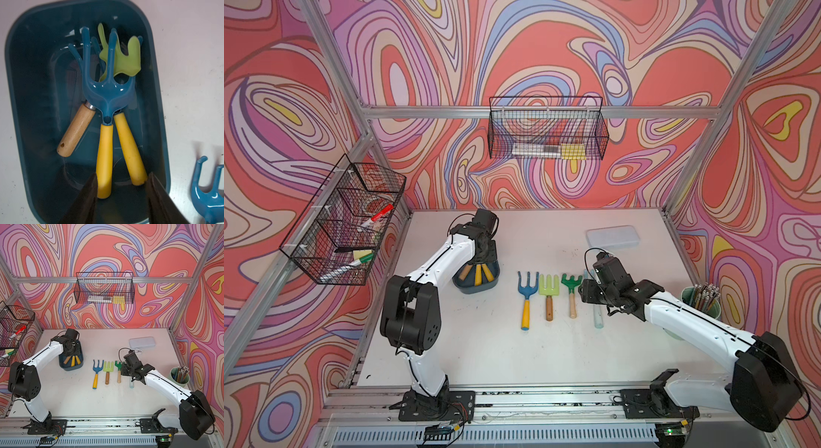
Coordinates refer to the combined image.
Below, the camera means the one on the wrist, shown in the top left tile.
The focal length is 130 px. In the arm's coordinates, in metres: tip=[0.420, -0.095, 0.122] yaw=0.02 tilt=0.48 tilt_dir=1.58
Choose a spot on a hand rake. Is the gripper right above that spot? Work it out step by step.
Hand rake: pixel (107, 108)
Where the gripper would land: (121, 147)
Gap right in the picture ≈ -0.019 m
Gap up in the picture ≈ 0.053 m
Picture right, in the arm's axes = (cos(yaw), sin(yaw)) = (cos(0.02), sin(0.02)) = (1.000, 0.020)
Picture up, in the arm's axes = (-sin(yaw), cos(yaw)) = (-0.020, 1.000)
Move = gap right × picture right + gap up × picture up = -0.019 × (1.000, 0.020) + 0.053 × (-0.020, 1.000) = (-0.020, 0.053) m
Target = tip + move = (0.420, -0.095) + (-0.020, 0.053) = (0.400, -0.042) m
Distance to move = √((-0.020)² + 0.053²) = 0.057 m
Lined up (within 0.02 m)? 0.057 ≥ 0.02, so no
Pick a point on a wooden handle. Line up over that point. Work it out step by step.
Wooden handle: pixel (75, 133)
Where the gripper would land: (121, 147)
Gap right in the picture ≈ -0.069 m
Gap up in the picture ≈ 0.019 m
Picture right, in the arm's axes = (cos(yaw), sin(yaw)) = (cos(0.02), sin(0.02)) = (1.000, 0.020)
Picture up, in the arm's axes = (-sin(yaw), cos(yaw)) = (-0.020, 1.000)
Move = gap right × picture right + gap up × picture up = -0.069 × (1.000, 0.020) + 0.019 × (-0.020, 1.000) = (-0.069, 0.018) m
Target = tip + move = (0.420, -0.095) + (-0.069, 0.018) = (0.351, -0.077) m
Distance to move = √((-0.069)² + 0.018²) = 0.071 m
Already lined up (within 0.02 m)? 0.071 ≥ 0.02, so no
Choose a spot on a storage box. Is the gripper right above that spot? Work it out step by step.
Storage box: pixel (27, 101)
Where the gripper would land: (121, 147)
Gap right in the picture ≈ -0.114 m
Gap up in the picture ≈ 0.062 m
Picture right, in the arm's axes = (cos(yaw), sin(yaw)) = (cos(0.02), sin(0.02)) = (1.000, 0.020)
Picture up, in the arm's axes = (-sin(yaw), cos(yaw)) = (-0.020, 1.000)
Move = gap right × picture right + gap up × picture up = -0.114 × (1.000, 0.020) + 0.062 × (-0.020, 1.000) = (-0.115, 0.060) m
Target = tip + move = (0.420, -0.095) + (-0.115, 0.060) = (0.305, -0.035) m
Distance to move = √((-0.115)² + 0.060²) = 0.130 m
Lined up (within 0.02 m)? 0.130 ≥ 0.02, so no
